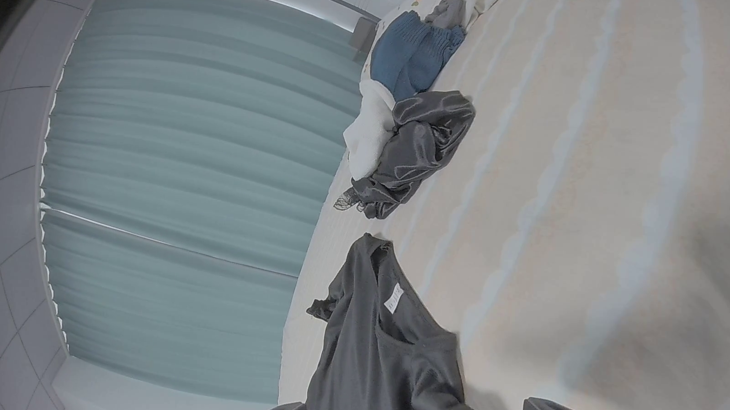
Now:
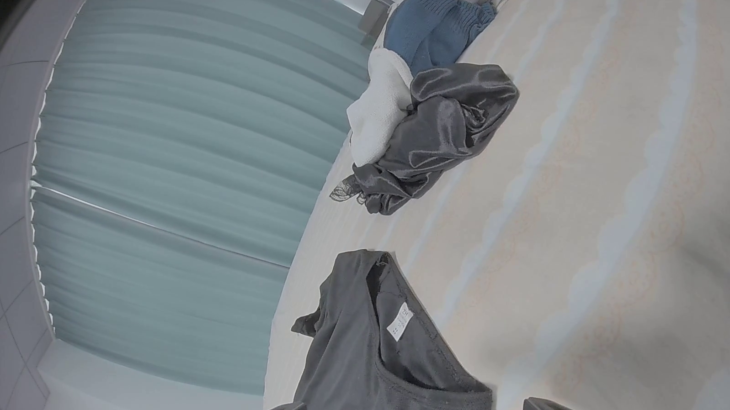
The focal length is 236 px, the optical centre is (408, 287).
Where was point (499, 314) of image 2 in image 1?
[458, 279]
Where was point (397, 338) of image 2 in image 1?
[392, 311]
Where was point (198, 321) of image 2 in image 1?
[211, 333]
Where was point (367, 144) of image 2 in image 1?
[362, 161]
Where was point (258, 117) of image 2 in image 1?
[260, 135]
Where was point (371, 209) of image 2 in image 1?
[369, 215]
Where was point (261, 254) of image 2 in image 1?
[269, 265]
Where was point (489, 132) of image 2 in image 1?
[453, 146]
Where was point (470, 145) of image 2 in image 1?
[439, 158]
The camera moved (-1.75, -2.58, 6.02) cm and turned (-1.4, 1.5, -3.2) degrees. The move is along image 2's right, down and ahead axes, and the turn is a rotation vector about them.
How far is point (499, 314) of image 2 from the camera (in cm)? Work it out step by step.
Same point in image 1: (458, 279)
Lens distortion: small
Without the rotation = (458, 279) rotated by (1.4, -1.5, 3.2) degrees = (452, 276)
Disparity in x = 452 - 499 = -47 px
Pixels from centre = 452 - 408 = 44 px
Depth = (focal length × move right - pixels from centre × move ahead) / disparity = (236 × (-1.75) - 44 × 6.02) / (-47) = (-413 - 264.88) / (-47) = -677.88 / (-47) = 14.4 cm
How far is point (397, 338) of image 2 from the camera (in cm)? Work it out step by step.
Same point in image 1: (392, 311)
Lens distortion: small
Without the rotation = (392, 311) rotated by (1.4, -1.5, 3.2) degrees = (385, 304)
Disparity in y = 304 - 338 = -34 px
Pixels from centre = 304 - 287 = 17 px
Depth = (focal length × move down - pixels from centre × move ahead) / disparity = (236 × (-2.58) - 17 × 6.02) / (-34) = (-608.88 - 102.34) / (-34) = -711.22 / (-34) = 20.9 cm
